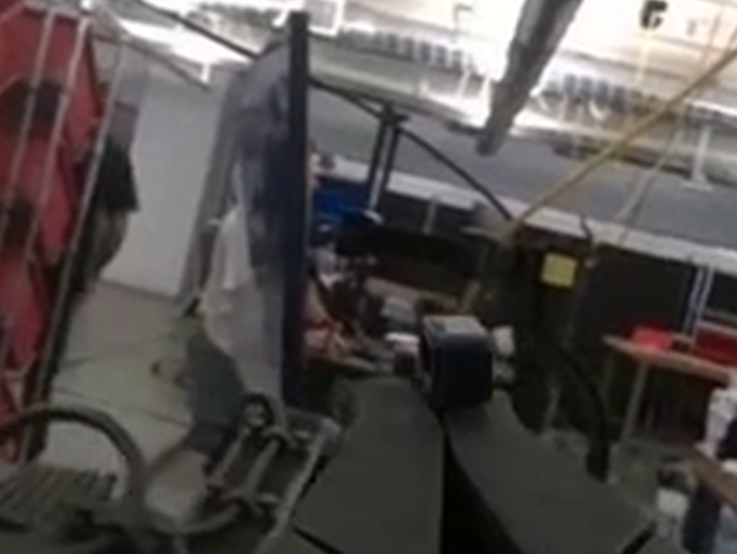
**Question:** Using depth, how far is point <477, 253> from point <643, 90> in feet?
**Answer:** roughly 13 ft

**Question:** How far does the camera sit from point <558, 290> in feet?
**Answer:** roughly 4 ft

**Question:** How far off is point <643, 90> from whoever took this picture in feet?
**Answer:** roughly 17 ft

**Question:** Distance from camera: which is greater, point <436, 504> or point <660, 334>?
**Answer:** point <660, 334>

